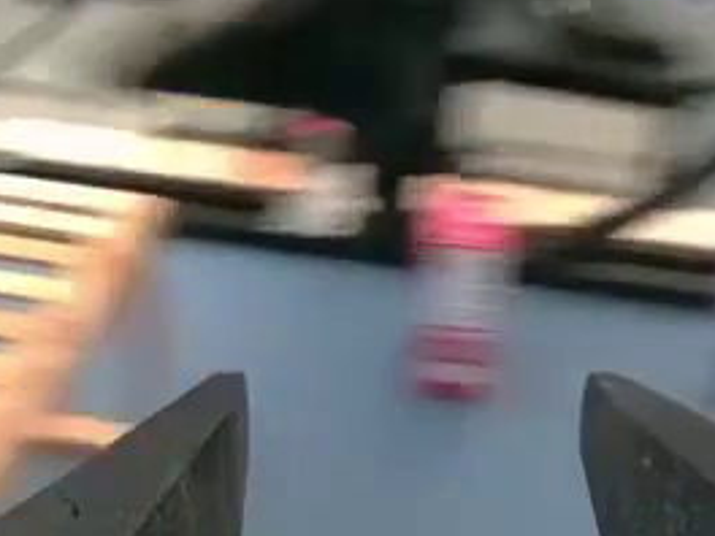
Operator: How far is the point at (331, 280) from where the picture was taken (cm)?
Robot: 69.1 cm
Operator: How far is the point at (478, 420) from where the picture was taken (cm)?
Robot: 57.4 cm
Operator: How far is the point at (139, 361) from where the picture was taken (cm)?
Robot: 58.5 cm
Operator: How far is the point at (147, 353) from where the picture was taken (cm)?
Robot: 59.3 cm
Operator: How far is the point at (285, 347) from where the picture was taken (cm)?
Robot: 61.5 cm
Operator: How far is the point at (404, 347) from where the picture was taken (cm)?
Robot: 63.0 cm
